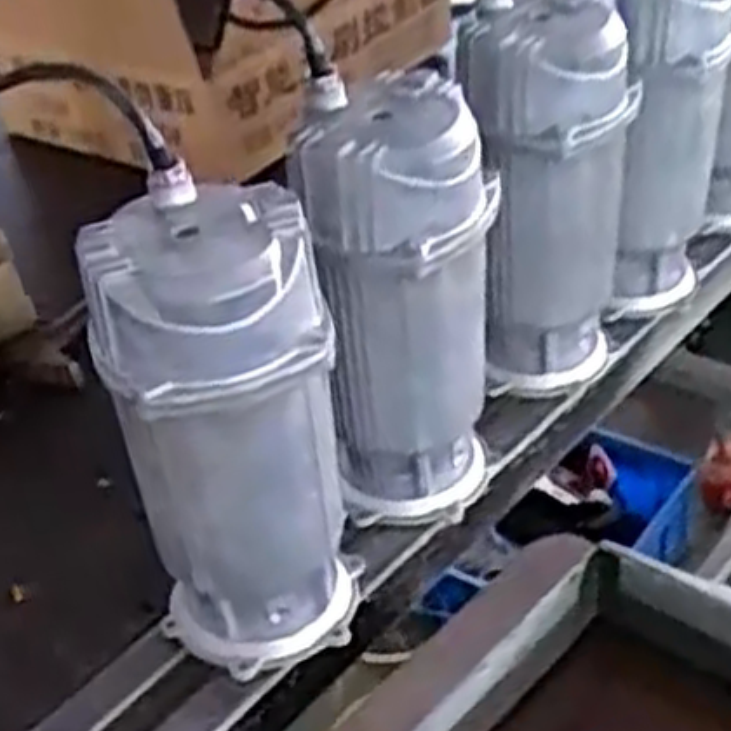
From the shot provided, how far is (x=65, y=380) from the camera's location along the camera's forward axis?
1.089m

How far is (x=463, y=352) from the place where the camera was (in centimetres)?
84.9

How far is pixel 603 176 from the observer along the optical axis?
3.053 feet

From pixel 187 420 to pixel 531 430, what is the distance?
15.41 inches

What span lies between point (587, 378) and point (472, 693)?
332 mm

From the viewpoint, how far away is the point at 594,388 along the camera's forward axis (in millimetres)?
1061

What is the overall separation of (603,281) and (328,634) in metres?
0.374

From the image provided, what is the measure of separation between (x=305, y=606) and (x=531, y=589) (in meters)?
0.157

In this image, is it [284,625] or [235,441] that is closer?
[235,441]

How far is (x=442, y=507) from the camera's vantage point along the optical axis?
0.913m

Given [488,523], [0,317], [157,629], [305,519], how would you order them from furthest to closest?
[0,317] > [488,523] > [157,629] > [305,519]

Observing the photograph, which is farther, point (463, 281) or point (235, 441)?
point (463, 281)

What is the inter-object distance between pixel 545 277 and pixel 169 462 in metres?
0.384

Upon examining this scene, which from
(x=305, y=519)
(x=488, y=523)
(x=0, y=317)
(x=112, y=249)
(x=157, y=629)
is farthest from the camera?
(x=0, y=317)

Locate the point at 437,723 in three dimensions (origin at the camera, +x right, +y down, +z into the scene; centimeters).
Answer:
(4.7, 23.2, 79.2)

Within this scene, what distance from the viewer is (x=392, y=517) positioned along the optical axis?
0.905m

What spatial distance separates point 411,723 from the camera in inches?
30.45

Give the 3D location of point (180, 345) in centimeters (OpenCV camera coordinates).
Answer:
(-9.8, -1.0, 66.7)

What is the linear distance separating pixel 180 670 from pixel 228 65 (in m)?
0.681

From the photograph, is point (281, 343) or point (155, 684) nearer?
point (281, 343)

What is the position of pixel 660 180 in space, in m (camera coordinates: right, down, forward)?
(0.237, -0.149, 1.006)

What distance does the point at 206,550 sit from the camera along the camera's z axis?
0.753 metres

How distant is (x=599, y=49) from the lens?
87.3 cm
